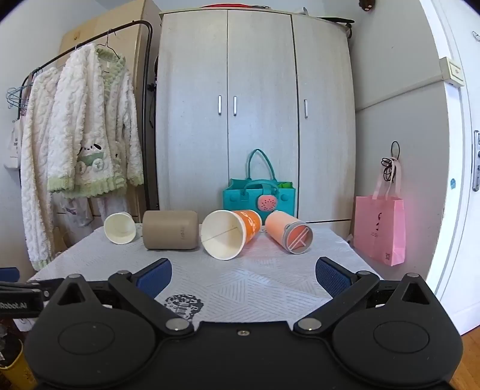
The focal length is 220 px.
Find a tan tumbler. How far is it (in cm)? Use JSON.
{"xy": [170, 230], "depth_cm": 39.0}
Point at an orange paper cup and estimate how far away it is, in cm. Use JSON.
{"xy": [229, 234], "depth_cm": 39.8}
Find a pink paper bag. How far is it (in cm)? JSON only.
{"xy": [379, 227], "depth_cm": 81.9}
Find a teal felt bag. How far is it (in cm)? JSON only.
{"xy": [259, 195], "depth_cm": 88.9}
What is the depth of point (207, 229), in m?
0.40
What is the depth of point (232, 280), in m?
0.32
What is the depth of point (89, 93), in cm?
61.1
